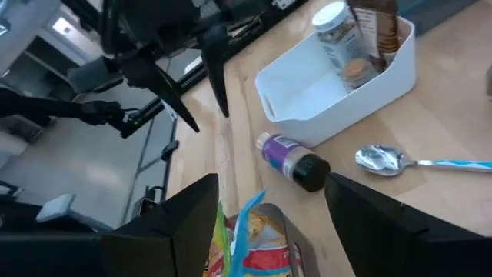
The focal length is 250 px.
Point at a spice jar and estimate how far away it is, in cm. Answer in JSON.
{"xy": [359, 73], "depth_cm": 30.6}
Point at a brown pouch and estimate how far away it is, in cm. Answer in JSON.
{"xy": [374, 11], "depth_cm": 27.8}
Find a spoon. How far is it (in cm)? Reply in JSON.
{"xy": [383, 160], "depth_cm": 26.9}
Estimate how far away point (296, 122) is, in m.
0.317
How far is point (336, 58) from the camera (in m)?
0.362
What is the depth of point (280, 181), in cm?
36.4
